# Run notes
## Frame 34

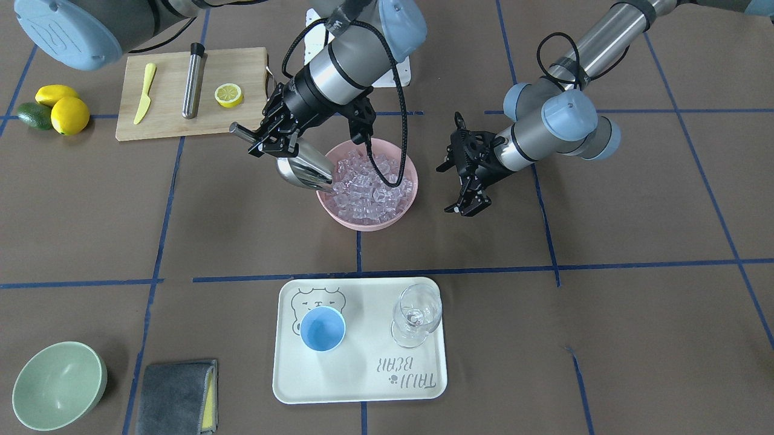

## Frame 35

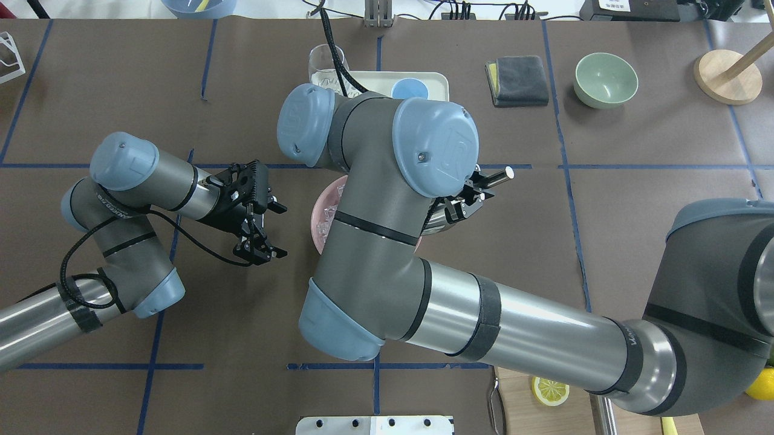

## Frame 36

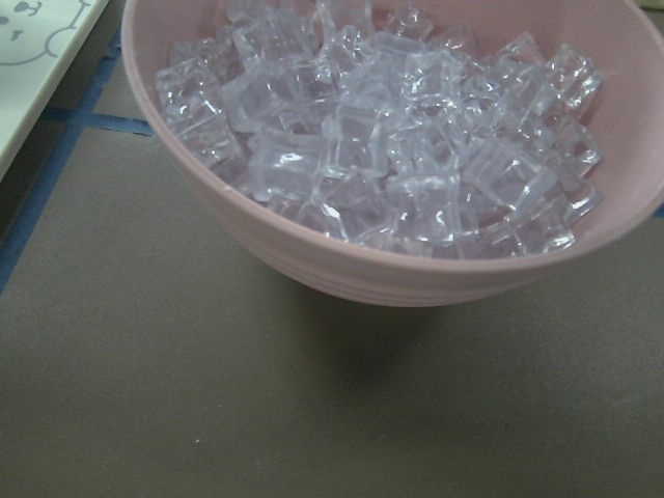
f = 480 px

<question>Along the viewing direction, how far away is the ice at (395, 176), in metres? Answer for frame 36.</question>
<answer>~0.183 m</answer>
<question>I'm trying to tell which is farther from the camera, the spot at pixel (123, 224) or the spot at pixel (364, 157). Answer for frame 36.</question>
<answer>the spot at pixel (123, 224)</answer>
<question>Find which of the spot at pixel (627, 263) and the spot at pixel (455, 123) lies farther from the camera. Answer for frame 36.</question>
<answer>the spot at pixel (627, 263)</answer>
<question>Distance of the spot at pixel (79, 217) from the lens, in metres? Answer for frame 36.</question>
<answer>~0.228 m</answer>
